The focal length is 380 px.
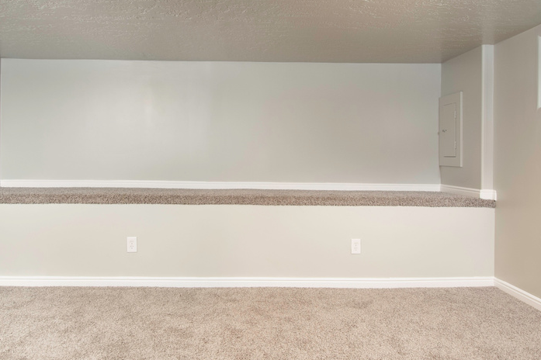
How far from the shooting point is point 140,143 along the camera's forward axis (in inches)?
138

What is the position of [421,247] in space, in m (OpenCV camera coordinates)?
(1.14, 0.50, 2.92)

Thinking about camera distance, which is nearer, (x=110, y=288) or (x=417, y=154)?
(x=110, y=288)

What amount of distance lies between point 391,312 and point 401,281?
52 centimetres

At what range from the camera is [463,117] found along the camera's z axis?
3.17m

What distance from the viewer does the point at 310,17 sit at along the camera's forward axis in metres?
2.30

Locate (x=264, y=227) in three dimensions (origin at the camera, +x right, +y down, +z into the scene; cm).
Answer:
(-5, 35, 289)

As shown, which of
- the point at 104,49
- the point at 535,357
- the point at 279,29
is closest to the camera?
the point at 535,357

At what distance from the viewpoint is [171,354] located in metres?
1.91

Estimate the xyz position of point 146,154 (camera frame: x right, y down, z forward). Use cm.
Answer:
(-116, -24, 351)

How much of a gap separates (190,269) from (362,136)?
1.94 metres

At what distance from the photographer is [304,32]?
259 centimetres

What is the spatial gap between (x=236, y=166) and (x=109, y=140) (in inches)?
47.3

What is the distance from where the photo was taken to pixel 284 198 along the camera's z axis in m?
2.86

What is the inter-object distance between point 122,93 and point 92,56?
40 cm

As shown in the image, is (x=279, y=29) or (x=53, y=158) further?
(x=53, y=158)

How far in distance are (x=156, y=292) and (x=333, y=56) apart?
7.77 ft

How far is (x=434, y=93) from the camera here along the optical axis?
3537 millimetres

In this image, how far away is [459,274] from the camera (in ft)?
9.65

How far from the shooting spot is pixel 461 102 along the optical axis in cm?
317

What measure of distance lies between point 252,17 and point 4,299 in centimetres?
251

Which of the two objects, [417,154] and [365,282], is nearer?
[365,282]

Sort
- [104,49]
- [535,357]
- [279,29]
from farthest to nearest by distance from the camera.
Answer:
[104,49]
[279,29]
[535,357]
